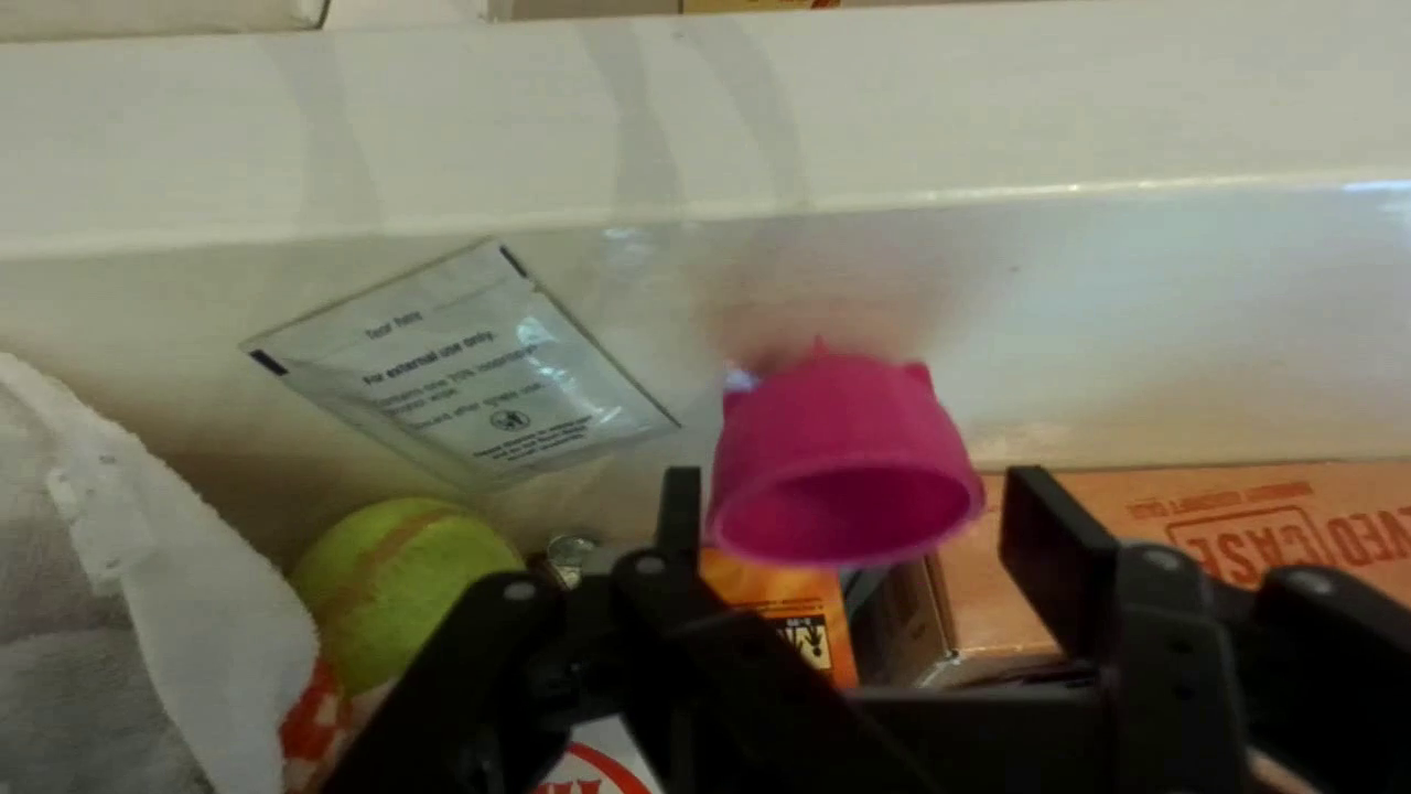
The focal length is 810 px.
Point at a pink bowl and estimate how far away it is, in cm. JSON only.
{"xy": [844, 483], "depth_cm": 20.2}
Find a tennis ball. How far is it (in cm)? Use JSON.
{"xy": [384, 575], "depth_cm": 19.8}
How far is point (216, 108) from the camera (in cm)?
16.0
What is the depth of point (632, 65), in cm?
16.7
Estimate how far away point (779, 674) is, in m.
0.091
